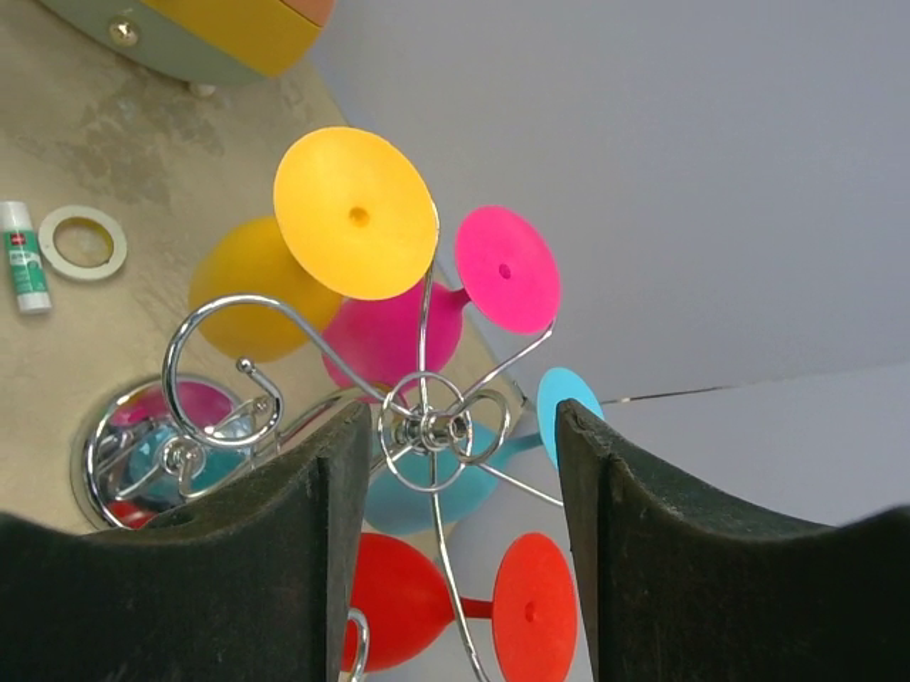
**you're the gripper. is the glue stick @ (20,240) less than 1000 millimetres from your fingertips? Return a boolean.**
True

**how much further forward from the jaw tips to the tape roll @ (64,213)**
It's 277 millimetres.

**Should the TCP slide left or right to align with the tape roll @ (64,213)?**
Pretty sure it's left.

